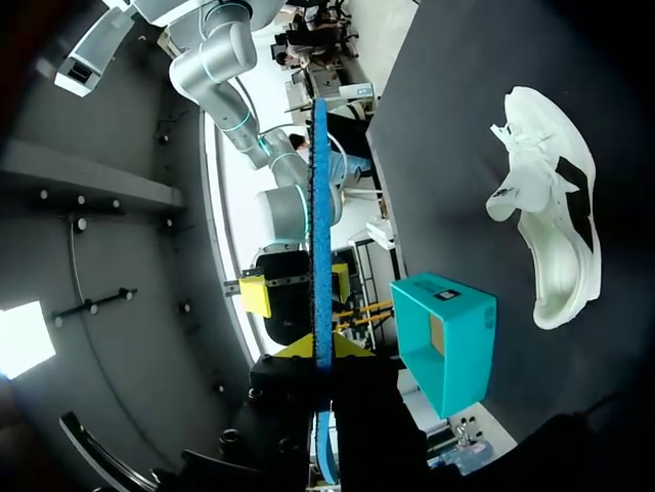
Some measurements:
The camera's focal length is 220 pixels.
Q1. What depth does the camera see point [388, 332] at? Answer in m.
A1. The camera is 3.133 m from point [388, 332].

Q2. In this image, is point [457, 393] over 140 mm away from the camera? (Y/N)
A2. Y

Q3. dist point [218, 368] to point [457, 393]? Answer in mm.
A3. Roughly 3744 mm in a straight line.

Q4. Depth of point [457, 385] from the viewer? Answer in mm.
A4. Its depth is about 342 mm.

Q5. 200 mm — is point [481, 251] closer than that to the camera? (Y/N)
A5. N

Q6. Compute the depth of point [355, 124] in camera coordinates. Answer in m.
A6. Estimated at 1.680 m.

